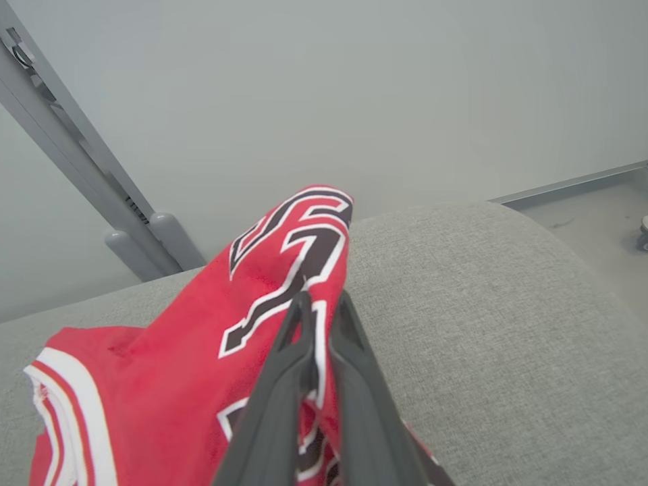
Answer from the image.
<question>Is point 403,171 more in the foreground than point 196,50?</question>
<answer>No</answer>
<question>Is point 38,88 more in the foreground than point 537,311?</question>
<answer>No</answer>
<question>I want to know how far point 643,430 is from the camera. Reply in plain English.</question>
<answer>Somewhere near 5.4 in.</answer>
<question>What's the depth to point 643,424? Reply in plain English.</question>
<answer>The camera is 5.5 in from point 643,424.</answer>
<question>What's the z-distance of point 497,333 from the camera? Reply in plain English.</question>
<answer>Close to 7.0 in.</answer>
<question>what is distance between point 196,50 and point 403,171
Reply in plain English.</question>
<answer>Approximately 12.8 in.</answer>
